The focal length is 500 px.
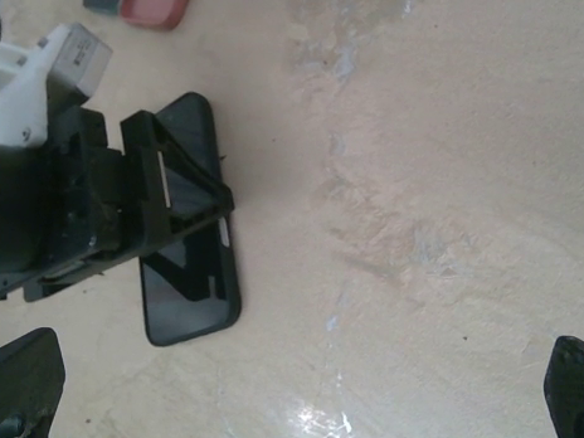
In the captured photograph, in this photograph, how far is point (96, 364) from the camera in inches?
13.67

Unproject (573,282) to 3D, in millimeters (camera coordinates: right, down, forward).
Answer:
(103, 23, 180)

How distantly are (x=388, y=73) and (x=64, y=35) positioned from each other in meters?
0.162

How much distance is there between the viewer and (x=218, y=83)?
0.317 meters

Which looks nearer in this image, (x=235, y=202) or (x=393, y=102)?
(x=393, y=102)

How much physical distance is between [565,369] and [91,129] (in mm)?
195

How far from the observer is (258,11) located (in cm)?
30.4

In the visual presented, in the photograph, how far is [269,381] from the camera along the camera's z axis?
0.838ft

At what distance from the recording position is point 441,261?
0.211m

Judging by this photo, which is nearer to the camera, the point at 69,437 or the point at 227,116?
the point at 227,116

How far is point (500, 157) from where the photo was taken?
202 mm

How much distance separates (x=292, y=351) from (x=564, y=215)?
0.455 ft

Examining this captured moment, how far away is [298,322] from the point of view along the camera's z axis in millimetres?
250

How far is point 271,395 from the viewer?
10.01 inches

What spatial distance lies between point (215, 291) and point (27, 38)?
1.329ft

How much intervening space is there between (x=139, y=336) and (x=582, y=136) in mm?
273

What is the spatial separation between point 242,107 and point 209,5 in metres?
0.092

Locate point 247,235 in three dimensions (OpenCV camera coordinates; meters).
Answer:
(-0.025, 0.009, 0.281)

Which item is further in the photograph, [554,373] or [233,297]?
[233,297]

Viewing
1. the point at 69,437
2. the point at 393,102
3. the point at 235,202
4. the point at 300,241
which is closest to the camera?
the point at 393,102

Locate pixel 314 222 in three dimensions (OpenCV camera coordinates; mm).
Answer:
(11, 1, 254)

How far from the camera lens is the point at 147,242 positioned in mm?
209

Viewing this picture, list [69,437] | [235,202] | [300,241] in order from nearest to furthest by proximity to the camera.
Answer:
[300,241]
[235,202]
[69,437]
